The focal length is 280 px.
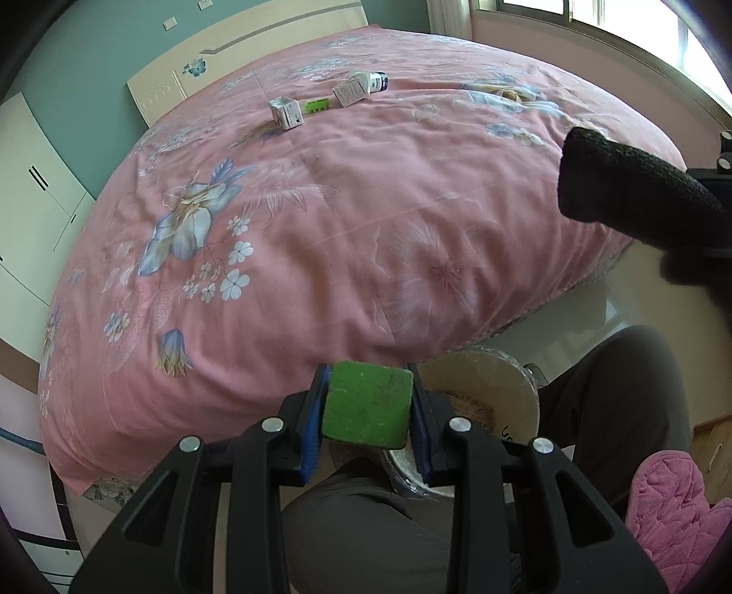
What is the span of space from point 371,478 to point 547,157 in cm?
53.7

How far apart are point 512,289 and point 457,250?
0.089m

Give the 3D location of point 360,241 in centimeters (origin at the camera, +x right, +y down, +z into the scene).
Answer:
(-0.8, -5.6, 24.9)

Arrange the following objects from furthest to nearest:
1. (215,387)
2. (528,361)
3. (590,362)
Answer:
1. (528,361)
2. (590,362)
3. (215,387)

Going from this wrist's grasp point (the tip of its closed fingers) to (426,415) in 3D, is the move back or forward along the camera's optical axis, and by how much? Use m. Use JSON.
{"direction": "back", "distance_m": 0.047}

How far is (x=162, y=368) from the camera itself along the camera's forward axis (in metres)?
0.229

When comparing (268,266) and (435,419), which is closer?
(435,419)

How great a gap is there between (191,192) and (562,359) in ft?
3.209

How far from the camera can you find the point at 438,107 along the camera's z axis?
36.4cm

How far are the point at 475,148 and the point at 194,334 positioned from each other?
0.379 m

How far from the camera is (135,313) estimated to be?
0.274 m

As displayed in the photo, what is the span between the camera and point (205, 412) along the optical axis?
0.786 feet

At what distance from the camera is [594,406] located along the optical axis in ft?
0.925

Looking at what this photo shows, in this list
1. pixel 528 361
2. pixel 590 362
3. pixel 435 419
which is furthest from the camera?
pixel 528 361

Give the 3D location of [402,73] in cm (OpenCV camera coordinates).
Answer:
(8.0, -55.0, 49.7)

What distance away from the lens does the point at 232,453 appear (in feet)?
0.218

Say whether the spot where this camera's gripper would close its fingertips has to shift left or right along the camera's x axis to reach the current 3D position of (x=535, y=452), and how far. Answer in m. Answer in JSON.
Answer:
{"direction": "right", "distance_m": 0.047}

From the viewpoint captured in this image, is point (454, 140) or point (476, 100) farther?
point (476, 100)

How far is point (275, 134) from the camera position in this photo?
422 mm

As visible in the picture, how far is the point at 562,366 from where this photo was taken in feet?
2.124

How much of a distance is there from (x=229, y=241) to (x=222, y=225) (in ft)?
0.130

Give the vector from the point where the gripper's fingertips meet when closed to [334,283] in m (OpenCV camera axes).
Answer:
(-0.030, -0.053, 0.114)

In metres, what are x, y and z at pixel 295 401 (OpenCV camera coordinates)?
(-0.026, 0.034, 0.092)

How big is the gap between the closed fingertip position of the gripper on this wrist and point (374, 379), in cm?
3.6

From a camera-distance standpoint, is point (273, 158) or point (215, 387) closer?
point (215, 387)

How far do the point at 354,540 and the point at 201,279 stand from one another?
0.322 metres

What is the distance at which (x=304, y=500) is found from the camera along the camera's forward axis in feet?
0.956
